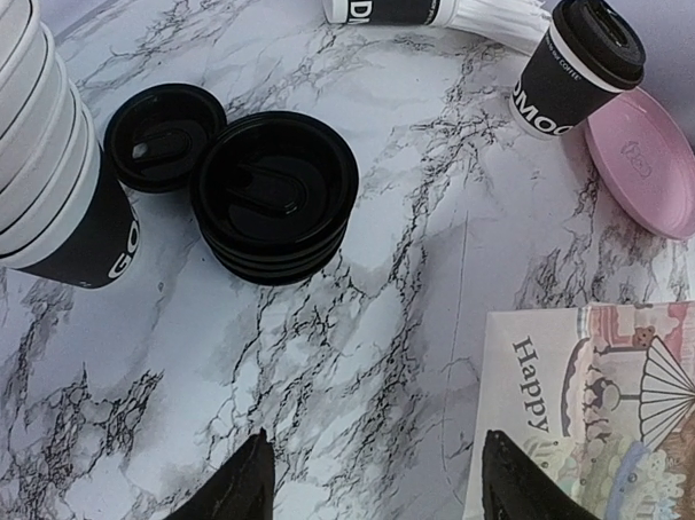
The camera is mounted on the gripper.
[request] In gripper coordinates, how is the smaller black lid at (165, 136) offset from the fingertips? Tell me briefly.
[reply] Estimate: 15.4 centimetres left, 6.1 centimetres up and 19.8 centimetres forward.
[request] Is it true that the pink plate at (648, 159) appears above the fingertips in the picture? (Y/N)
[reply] Y.
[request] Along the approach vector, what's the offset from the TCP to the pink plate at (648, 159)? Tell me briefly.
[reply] Close to 30.8 centimetres.
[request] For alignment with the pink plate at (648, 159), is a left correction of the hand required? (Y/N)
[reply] N.
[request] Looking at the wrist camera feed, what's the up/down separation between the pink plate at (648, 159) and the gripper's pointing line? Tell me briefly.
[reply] Estimate: 3.5 centimetres up.
